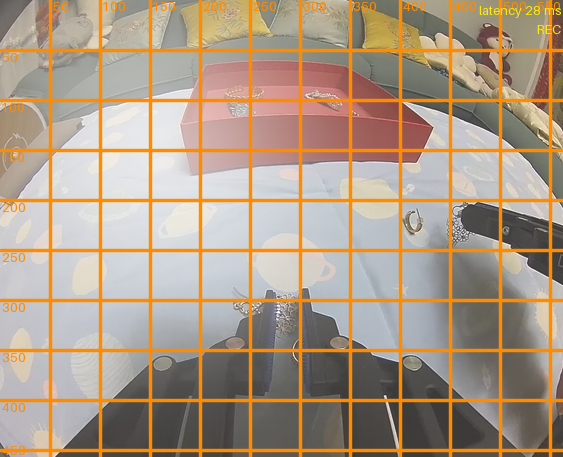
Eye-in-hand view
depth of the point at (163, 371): 5.8 cm
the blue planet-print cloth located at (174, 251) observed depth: 14.3 cm
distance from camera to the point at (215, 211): 16.7 cm
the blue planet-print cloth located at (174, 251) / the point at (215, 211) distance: 4.2 cm
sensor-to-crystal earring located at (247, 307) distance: 12.4 cm
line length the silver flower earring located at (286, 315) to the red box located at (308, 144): 13.9 cm
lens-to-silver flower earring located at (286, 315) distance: 12.2 cm
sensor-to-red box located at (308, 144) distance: 19.2 cm
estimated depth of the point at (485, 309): 12.2 cm
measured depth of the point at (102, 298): 11.6 cm
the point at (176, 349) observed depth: 10.5 cm
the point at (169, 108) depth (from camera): 28.9 cm
